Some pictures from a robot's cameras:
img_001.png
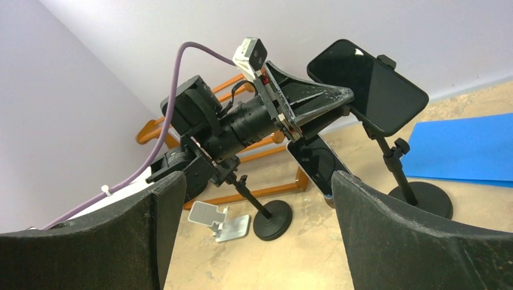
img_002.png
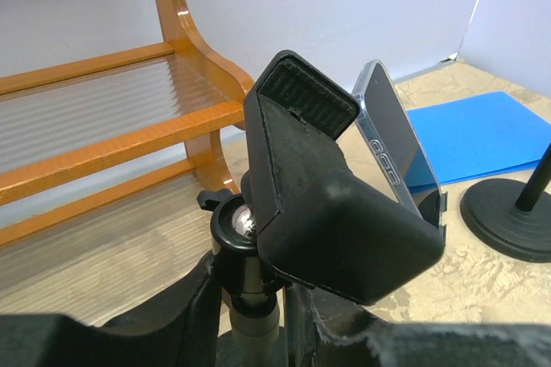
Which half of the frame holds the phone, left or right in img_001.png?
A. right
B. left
A
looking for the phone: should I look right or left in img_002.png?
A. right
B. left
A
